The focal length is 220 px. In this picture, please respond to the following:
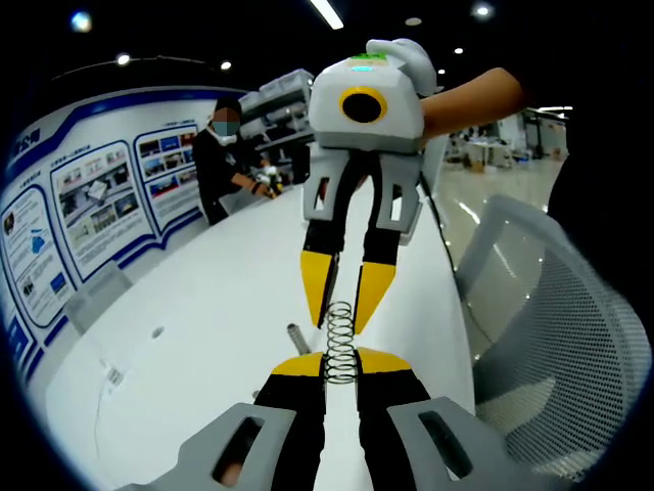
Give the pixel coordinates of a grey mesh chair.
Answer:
(552, 327)

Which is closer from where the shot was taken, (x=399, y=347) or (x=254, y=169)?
(x=399, y=347)

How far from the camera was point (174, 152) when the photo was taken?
1775mm

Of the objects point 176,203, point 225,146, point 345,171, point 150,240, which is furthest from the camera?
point 176,203

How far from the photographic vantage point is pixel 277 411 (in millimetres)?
52

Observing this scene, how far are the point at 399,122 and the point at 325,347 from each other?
0.904 ft

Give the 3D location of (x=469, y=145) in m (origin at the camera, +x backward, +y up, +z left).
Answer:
(-3.957, 2.488, -3.238)

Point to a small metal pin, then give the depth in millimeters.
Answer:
(294,333), 253 millimeters

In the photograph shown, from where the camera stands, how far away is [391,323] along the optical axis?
29.1 cm

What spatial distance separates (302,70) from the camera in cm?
175.8

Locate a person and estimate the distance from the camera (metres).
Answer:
[221,164], 1.247 metres

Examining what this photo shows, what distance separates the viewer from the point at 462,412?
0.04 metres

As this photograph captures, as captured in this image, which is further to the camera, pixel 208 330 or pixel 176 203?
pixel 176 203

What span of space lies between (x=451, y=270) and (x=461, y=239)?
1723mm

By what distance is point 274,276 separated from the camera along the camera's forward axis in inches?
18.97

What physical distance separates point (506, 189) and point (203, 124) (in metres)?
4.59

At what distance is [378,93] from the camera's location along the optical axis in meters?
0.10

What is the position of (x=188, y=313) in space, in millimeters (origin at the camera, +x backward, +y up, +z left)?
(-411, -148, 340)

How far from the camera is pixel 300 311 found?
1.176 ft

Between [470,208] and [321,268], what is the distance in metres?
2.86
